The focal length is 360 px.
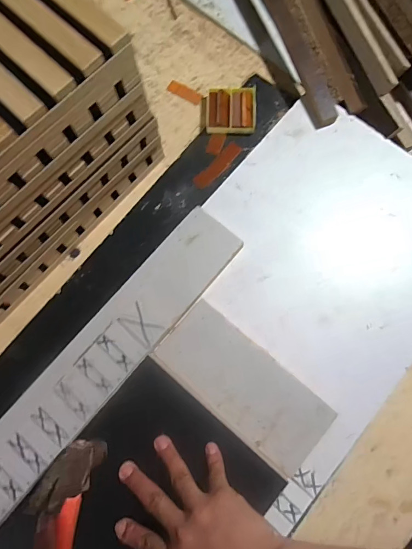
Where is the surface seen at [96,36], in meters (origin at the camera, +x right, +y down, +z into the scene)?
(-0.089, -0.192, 0.287)

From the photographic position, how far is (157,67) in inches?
19.93

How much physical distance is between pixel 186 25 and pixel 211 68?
3.19 inches

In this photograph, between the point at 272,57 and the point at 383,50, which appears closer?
the point at 383,50

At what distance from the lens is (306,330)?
40.6cm

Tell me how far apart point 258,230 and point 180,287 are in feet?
0.38

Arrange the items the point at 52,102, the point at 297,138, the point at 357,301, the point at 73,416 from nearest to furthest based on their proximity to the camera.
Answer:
the point at 52,102
the point at 73,416
the point at 357,301
the point at 297,138

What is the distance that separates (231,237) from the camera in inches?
16.20

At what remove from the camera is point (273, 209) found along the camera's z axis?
43.1 cm

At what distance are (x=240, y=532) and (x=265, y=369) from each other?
0.509ft

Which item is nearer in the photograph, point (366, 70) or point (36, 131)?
point (36, 131)

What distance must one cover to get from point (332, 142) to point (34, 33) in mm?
338

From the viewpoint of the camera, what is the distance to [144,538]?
0.31m

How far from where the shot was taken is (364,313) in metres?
0.40

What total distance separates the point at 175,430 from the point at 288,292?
19.4cm

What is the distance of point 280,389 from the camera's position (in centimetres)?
37.5

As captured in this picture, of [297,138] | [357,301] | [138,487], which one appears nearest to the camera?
[138,487]

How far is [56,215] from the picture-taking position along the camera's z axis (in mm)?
384

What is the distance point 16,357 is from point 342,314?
37.9cm

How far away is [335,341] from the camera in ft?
1.31

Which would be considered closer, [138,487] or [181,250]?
[138,487]

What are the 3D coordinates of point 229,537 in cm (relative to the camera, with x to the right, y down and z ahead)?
(1.7, 19.1, 25.8)

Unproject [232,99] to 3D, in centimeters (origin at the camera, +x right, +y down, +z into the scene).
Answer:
(3.5, -23.4, 47.5)
